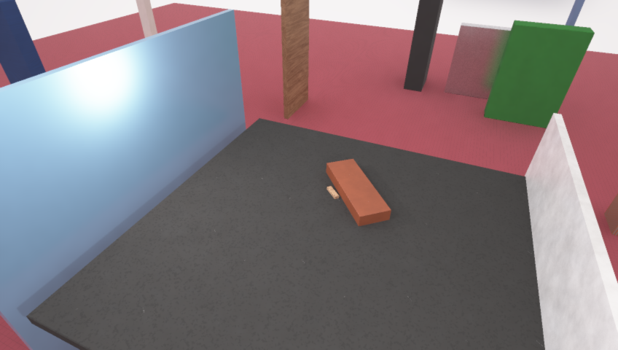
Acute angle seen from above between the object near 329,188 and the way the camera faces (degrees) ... 25°
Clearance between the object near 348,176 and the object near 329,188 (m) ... 0.008 m
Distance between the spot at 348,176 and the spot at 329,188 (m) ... 0.066 m
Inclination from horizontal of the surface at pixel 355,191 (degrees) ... 0°
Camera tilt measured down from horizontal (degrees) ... 36°
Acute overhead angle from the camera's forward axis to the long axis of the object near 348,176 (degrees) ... 18°
